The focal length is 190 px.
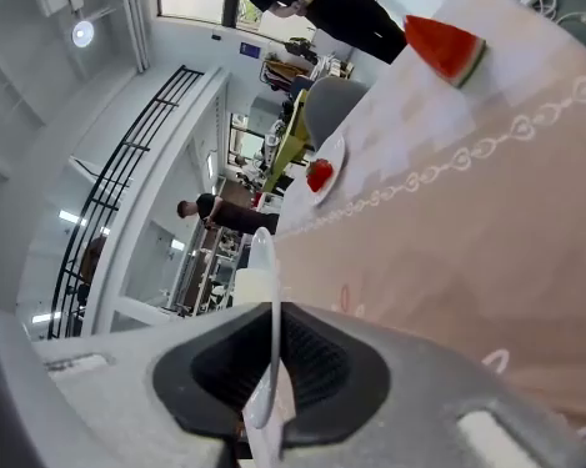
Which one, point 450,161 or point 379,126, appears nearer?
point 450,161

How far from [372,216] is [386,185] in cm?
3.7

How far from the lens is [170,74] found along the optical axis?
9.611ft

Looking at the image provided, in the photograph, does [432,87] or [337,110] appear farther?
[337,110]

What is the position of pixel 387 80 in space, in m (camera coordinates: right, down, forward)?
(0.142, -0.214, 0.205)

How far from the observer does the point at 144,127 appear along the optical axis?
2674 mm

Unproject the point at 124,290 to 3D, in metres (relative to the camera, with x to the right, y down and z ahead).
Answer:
(-2.527, 0.950, 2.246)

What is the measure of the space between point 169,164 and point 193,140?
3.511ft

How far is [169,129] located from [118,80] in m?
2.257

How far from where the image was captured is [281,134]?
157.1cm

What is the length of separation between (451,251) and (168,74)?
217.62 inches

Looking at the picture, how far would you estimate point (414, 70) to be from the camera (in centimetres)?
15.7

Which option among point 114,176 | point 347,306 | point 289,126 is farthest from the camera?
point 114,176

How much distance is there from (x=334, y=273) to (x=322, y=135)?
62.7 cm

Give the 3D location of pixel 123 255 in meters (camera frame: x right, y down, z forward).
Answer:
(-2.503, 0.399, 2.214)

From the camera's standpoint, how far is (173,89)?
9.620ft

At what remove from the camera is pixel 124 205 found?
2259mm

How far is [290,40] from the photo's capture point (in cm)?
242.3

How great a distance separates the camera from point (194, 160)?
375.8 cm

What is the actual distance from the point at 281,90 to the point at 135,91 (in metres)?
3.343

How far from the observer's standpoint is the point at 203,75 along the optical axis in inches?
125.70

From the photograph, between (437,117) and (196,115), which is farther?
(196,115)

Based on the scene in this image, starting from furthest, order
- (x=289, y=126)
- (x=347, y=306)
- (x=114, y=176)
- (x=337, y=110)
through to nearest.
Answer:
(x=114, y=176) > (x=289, y=126) > (x=337, y=110) > (x=347, y=306)
